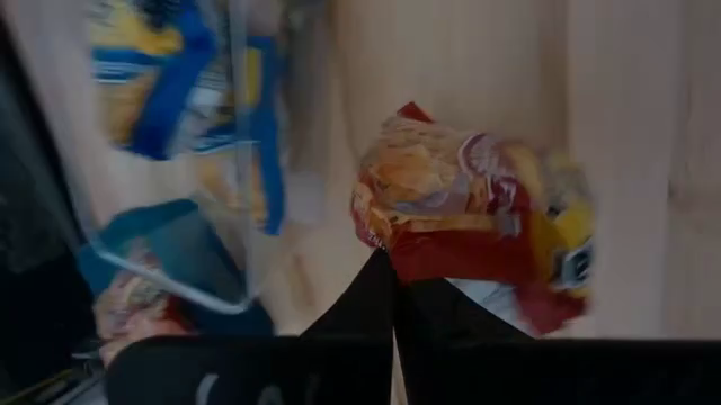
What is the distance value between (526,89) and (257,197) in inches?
6.67

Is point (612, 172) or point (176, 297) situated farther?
point (176, 297)

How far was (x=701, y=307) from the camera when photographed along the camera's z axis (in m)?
0.205

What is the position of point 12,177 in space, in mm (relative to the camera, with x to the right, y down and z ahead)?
(-410, -34, 423)

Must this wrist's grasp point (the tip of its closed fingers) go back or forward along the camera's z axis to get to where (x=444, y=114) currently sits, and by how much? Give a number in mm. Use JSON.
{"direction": "forward", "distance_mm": 116}

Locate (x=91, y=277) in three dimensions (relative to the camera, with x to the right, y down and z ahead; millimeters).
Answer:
(-263, 69, 350)

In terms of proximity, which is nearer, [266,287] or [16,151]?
[266,287]

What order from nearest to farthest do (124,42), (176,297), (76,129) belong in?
(124,42), (176,297), (76,129)

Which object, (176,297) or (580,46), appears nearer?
(580,46)

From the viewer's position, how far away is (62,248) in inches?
17.95

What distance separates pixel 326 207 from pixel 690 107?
0.734 feet

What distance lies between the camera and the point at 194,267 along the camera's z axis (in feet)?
1.068

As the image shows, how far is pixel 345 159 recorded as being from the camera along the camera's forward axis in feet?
0.866

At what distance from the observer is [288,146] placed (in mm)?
280

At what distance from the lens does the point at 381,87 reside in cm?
23.7

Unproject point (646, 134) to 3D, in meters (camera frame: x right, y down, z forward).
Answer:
(0.148, -0.038, 0.189)

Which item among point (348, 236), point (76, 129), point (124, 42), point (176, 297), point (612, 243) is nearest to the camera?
point (124, 42)

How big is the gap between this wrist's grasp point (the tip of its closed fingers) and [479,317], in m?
0.046

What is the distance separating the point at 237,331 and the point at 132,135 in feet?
0.723

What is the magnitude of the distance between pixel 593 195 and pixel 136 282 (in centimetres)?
37.9

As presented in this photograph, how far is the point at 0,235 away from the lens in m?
0.431

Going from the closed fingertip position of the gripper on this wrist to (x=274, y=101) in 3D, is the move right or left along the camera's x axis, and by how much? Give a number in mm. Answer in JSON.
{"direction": "left", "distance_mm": 63}

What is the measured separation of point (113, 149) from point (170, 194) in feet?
0.266

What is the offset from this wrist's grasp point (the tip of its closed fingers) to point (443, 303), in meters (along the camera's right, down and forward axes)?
(0.005, 0.000, -0.039)

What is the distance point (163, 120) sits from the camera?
181mm

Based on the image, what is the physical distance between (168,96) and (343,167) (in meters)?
0.123

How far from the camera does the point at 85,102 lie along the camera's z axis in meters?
0.359
